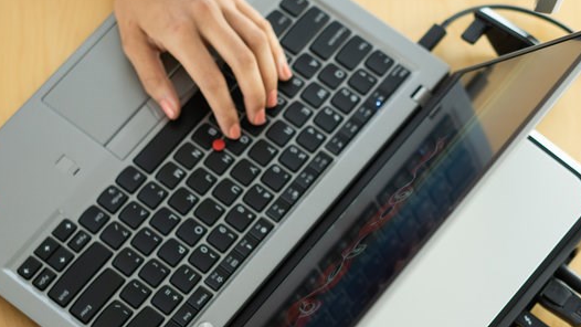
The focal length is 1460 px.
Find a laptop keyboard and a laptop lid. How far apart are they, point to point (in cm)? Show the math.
Laptop keyboard: at (210, 191), depth ≈ 91.3 cm
Laptop lid: at (376, 233), depth ≈ 86.2 cm
Difference across the image ≈ 10.7 cm
Depth difference = 91.3 - 86.2 = 5.1 cm
Straight-line distance = √(difference across the image² + depth difference²) = √(10.7² + 5.1²) = 11.9 cm
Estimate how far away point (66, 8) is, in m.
0.973
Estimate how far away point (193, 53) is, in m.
0.925
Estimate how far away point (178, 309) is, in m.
0.889
